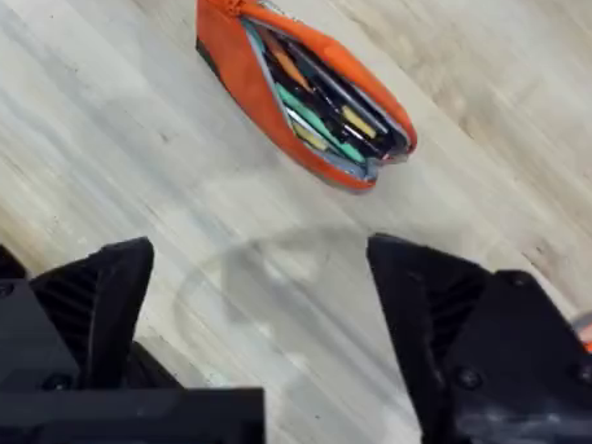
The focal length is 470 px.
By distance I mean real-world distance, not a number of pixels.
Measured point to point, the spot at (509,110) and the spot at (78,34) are 0.433 m apart.
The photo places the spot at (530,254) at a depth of 0.484 m.
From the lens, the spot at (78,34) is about 0.458 m away.
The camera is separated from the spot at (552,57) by 0.475 m.
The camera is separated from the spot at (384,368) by 0.486 m.
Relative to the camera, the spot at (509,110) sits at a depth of 0.476 m.
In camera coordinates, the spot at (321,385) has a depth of 0.485 m.
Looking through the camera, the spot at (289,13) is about 0.464 m away.
